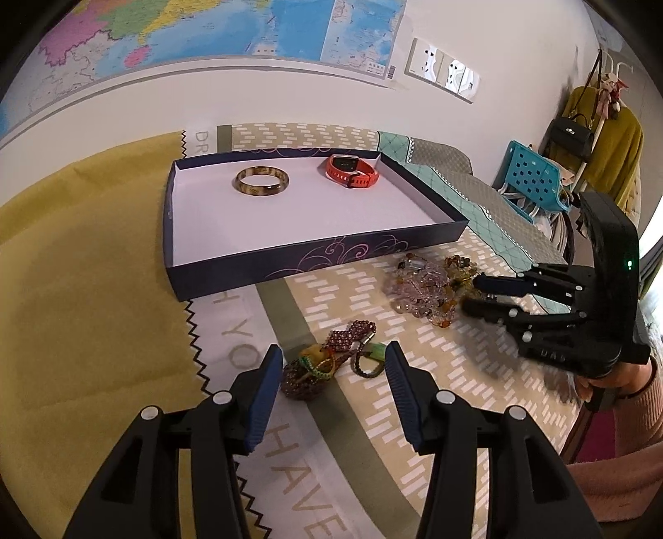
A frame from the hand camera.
> point column 272, row 456 vs point column 368, row 144, which is further away
Point column 368, row 144
> How far is point column 272, row 456 located from point column 368, row 144?
19.0 inches
> Please give distance of point column 226, row 313 from point column 419, row 267.
6.7 inches
> Compute the norm of the vector from point column 266, row 206 to point column 543, row 321.
10.3 inches
> Compute the depth of point column 419, row 267 in camera coordinates.
8.9 inches
> At what distance from the camera does point column 266, row 206 appear?
9.4 inches
> Report the depth value at point column 153, row 384.
4.4 inches
> What's the range from the camera to point column 543, row 321?
5.2 inches
